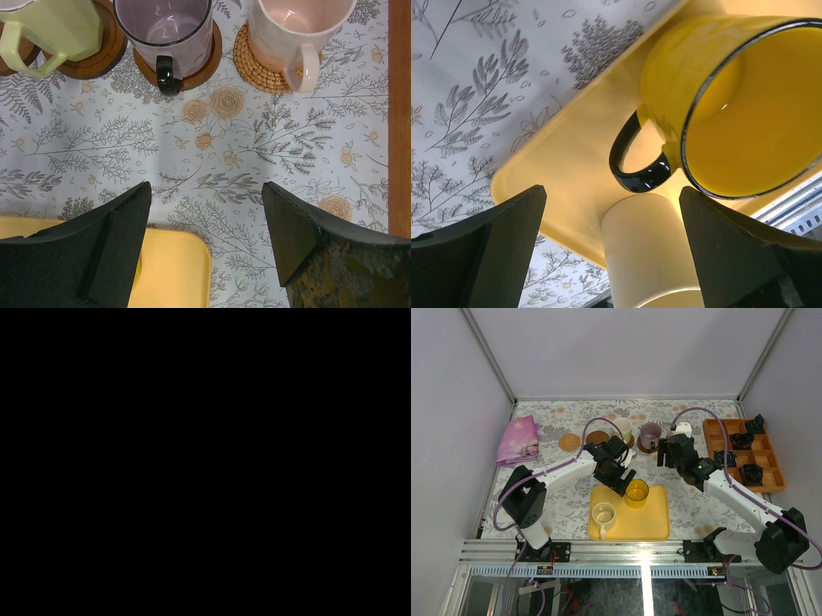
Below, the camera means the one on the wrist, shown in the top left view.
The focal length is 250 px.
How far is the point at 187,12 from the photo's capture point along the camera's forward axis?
0.921 feet

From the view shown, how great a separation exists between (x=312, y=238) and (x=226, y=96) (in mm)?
250

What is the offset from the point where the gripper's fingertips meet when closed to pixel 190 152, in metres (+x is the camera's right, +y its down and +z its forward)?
(-0.020, -0.024, 0.155)

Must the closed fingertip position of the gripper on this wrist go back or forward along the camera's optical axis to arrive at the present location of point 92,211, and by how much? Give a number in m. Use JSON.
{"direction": "back", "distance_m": 0.054}

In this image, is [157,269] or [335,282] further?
[157,269]

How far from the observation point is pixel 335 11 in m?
0.232

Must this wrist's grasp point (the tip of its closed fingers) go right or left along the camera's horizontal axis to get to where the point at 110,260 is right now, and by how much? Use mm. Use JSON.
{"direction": "left", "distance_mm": 34}

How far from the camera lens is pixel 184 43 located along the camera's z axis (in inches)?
8.65

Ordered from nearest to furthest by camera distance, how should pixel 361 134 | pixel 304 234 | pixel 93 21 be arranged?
pixel 304 234 → pixel 93 21 → pixel 361 134

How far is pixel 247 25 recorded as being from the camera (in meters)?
0.306

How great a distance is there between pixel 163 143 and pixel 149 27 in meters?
0.134

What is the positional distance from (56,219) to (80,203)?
0.034 metres

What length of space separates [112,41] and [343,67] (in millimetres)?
286

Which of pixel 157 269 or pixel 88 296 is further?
pixel 157 269

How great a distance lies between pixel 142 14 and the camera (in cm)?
26.1

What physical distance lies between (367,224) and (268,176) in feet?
0.415

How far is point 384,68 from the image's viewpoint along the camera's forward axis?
0.991 ft

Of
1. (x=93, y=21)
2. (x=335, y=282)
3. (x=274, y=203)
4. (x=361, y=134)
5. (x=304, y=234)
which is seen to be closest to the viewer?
(x=335, y=282)

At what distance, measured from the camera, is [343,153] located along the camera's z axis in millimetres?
296

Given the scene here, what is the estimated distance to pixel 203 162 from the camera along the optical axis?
303 millimetres

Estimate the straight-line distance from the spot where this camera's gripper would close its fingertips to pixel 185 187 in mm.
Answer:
155

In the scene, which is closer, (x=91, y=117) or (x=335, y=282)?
(x=335, y=282)

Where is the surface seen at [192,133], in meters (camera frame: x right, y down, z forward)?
(-0.018, -0.029, 0.306)

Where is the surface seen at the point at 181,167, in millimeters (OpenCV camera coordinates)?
(-32, 13, 303)

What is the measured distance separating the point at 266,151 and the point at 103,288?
0.246 metres

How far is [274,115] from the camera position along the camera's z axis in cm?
30.3

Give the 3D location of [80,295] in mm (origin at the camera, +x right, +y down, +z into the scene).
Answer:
(-36, 40, 71)
